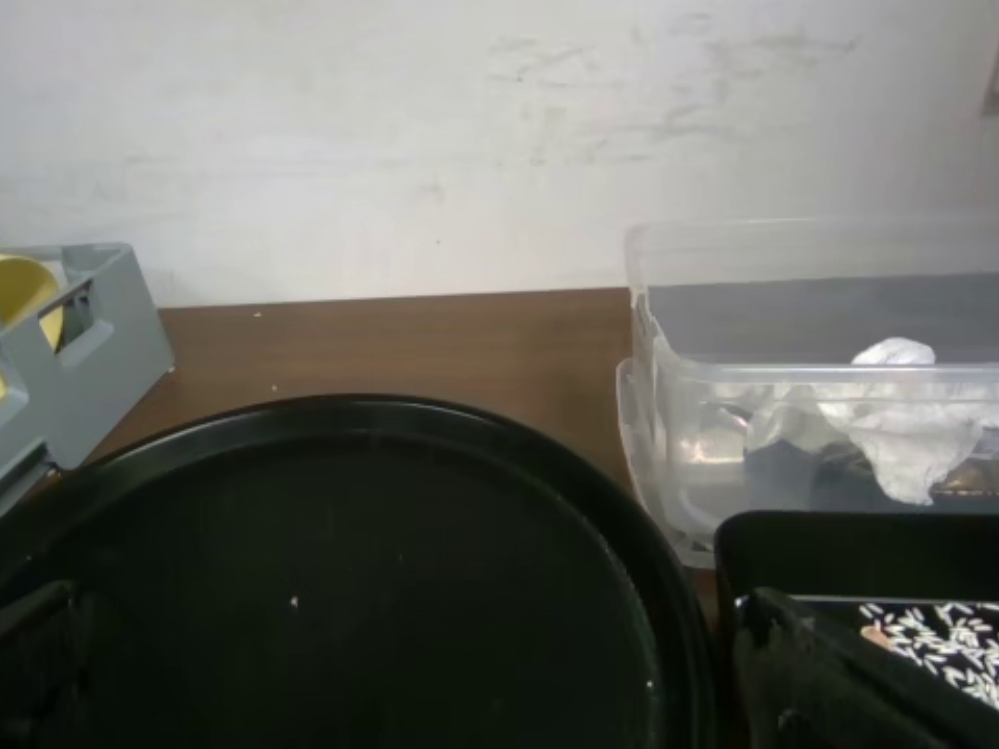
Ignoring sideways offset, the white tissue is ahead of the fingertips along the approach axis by 203 mm.
